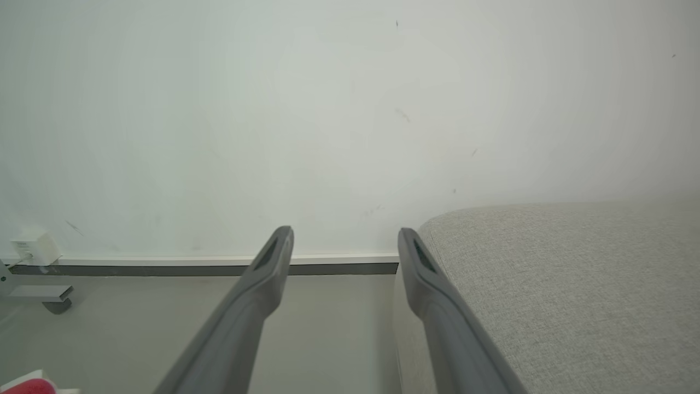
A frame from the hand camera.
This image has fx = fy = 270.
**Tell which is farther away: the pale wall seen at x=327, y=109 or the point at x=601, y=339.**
the pale wall seen at x=327, y=109

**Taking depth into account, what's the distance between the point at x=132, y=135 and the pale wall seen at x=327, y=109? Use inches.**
around 17.6 in

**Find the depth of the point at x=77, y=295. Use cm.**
around 73.2 cm

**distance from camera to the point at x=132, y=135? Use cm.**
around 58.8 cm

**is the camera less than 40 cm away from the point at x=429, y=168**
no

